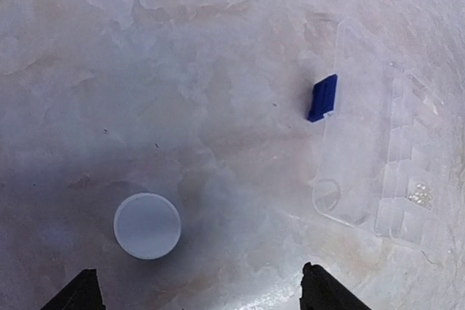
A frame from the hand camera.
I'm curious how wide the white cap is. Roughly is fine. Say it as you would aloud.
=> three centimetres
